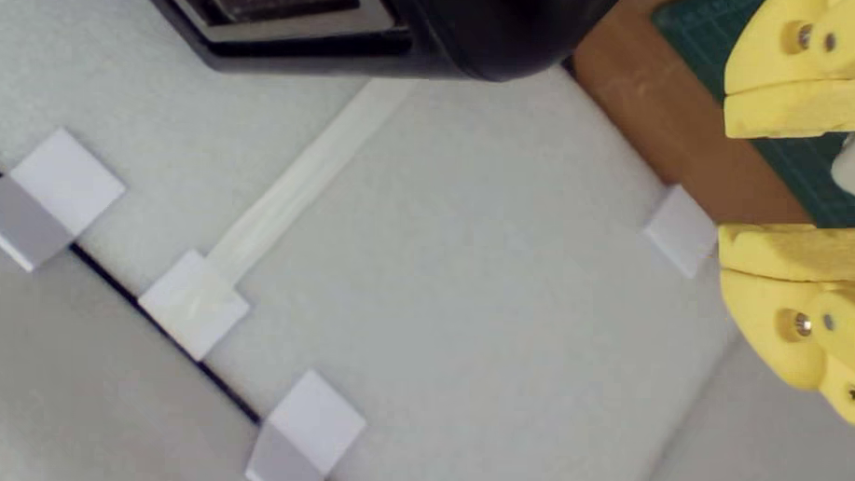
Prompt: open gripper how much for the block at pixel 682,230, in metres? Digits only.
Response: 0.076

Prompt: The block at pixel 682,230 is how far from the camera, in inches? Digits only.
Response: 28.9

